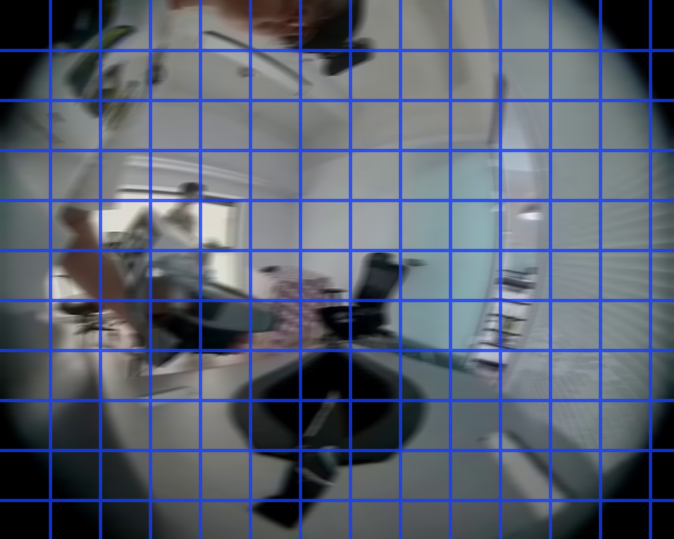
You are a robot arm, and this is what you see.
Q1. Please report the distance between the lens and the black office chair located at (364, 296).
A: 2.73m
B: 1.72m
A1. B: 1.72m

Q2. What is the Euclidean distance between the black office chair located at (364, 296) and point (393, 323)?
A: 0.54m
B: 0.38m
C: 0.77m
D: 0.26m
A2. A: 0.54m

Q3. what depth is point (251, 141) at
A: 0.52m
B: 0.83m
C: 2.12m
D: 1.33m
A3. C: 2.12m

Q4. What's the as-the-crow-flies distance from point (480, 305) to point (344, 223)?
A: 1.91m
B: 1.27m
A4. A: 1.91m

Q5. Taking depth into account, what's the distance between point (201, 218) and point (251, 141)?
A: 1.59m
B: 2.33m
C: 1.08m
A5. A: 1.59m

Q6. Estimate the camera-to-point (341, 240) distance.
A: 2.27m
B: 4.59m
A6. A: 2.27m

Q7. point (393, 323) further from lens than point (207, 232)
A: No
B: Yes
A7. A: No

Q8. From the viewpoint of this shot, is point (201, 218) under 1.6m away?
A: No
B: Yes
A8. A: No

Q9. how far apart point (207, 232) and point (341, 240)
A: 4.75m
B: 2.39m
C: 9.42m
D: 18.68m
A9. B: 2.39m

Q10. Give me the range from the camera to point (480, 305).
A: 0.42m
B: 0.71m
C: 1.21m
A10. C: 1.21m

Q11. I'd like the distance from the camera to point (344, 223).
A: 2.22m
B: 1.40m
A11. A: 2.22m

